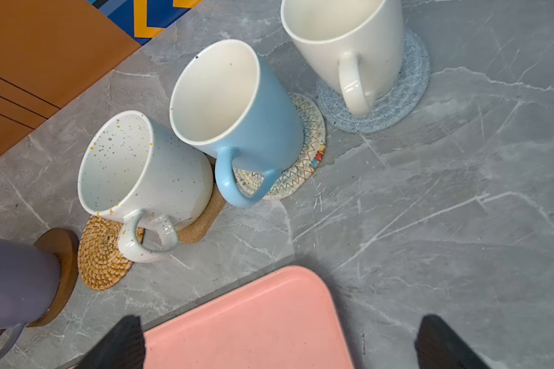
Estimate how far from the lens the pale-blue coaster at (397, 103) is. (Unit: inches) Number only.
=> 11.5
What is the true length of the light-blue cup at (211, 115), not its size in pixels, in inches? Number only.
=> 4.6
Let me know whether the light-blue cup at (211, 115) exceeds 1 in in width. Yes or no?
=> yes
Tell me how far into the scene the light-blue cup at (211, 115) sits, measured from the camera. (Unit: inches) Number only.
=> 11.6
